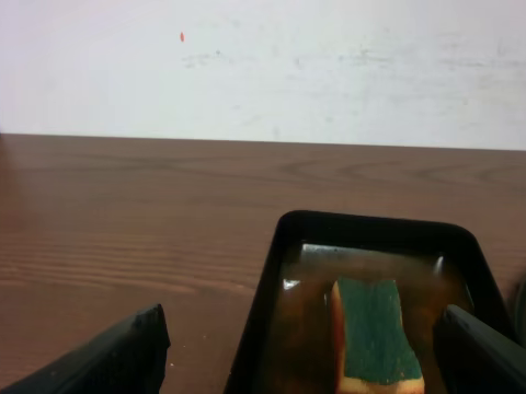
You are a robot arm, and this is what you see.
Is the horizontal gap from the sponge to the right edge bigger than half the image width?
no
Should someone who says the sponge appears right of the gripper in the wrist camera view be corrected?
no
